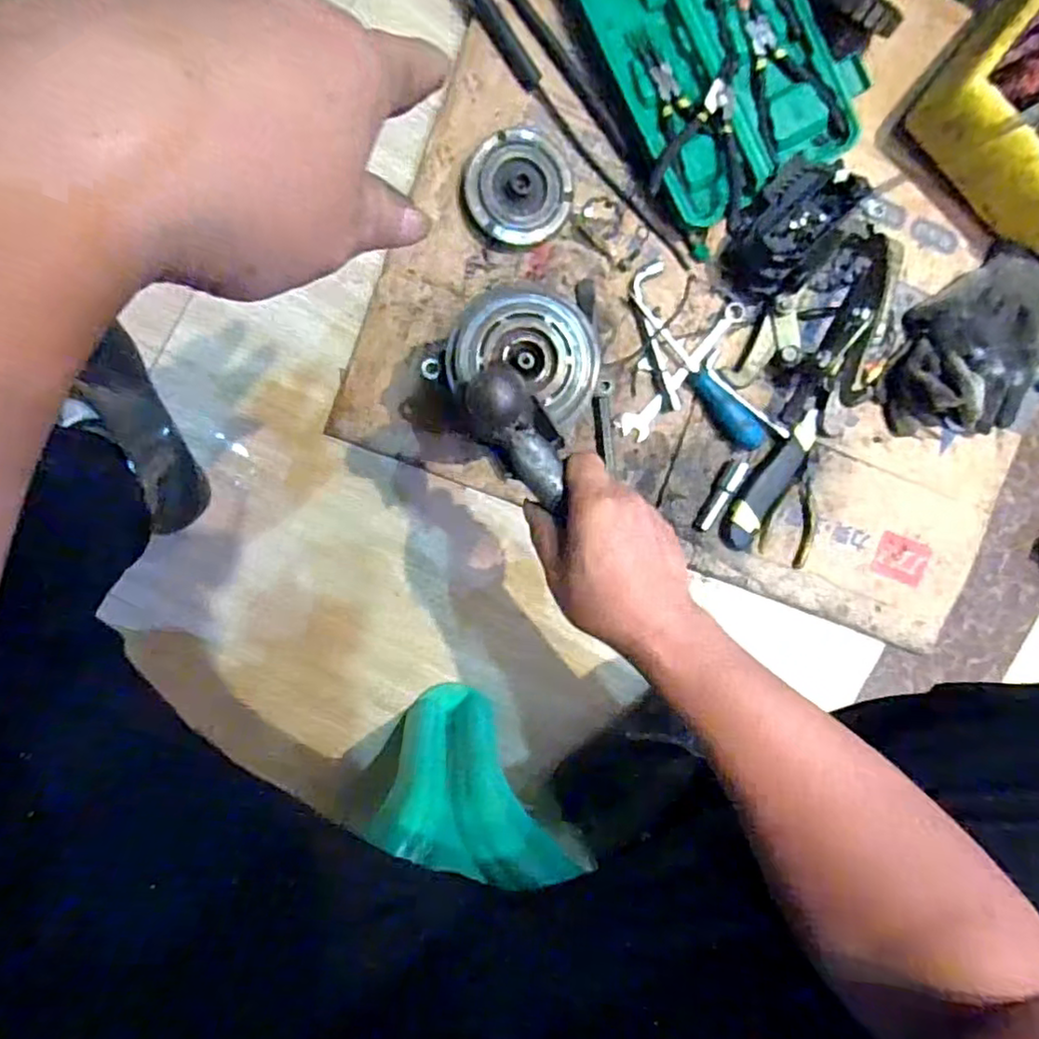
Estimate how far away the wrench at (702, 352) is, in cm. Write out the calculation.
Edges: (744, 310), (621, 437)
True span across the line of sight ≈ 17.7 cm
Span in the image = √((744 - 621)² + (437 - 310)²) = 177 px
Focal length ≈ 660 px
Distance = focal length × true span / span in the image = 660 × 17.7 / 177 = 66.0 cm
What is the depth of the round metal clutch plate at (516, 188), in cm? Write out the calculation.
Edges: (517, 126), (517, 250)
True span across the line of sight ≈ 11.7 cm
Span in the image = 250 - 126 = 124 px
Distance = focal length × true span / span in the image = 660 × 11.7 / 124 = 62.3 cm
